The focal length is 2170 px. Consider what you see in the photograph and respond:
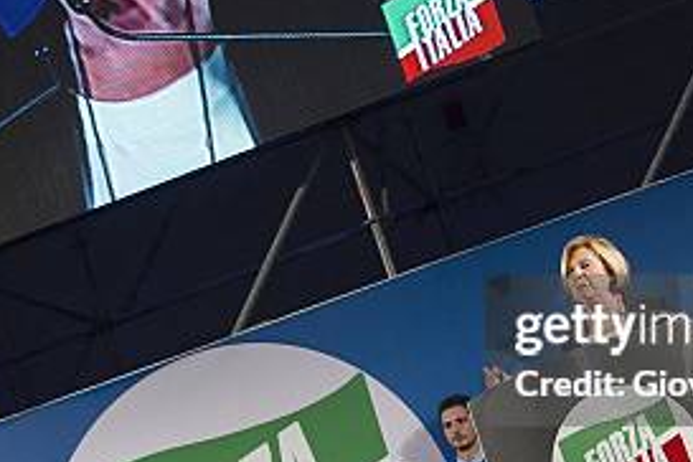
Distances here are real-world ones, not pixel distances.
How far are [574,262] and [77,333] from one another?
34.3 ft

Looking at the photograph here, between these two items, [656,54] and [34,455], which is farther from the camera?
[656,54]

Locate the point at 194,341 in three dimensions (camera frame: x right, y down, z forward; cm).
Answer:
(-129, 93, 1839)

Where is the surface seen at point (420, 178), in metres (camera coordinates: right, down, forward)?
(0.62, -0.44, 18.35)

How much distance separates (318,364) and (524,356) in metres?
0.89

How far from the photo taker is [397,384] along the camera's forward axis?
9238mm

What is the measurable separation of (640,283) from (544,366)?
38.4 inches

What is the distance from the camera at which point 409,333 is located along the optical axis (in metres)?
9.29

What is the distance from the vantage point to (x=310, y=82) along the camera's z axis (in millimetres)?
10173

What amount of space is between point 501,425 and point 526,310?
49cm

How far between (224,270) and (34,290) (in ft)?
5.36

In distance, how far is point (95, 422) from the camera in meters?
9.55

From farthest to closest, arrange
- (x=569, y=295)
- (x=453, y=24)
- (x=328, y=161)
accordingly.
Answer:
(x=328, y=161) > (x=453, y=24) > (x=569, y=295)

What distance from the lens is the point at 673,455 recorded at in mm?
8627

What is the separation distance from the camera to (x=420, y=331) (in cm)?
928

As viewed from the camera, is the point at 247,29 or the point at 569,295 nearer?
the point at 569,295

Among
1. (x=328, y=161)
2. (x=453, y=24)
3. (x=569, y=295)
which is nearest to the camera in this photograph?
(x=569, y=295)

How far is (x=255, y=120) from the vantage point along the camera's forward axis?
33.5 ft

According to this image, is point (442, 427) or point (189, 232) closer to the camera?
point (442, 427)

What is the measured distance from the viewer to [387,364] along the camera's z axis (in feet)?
30.5

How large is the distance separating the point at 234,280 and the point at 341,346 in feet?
29.6

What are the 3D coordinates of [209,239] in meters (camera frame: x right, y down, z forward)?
(-1.16, 0.07, 18.37)

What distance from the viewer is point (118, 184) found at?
406 inches
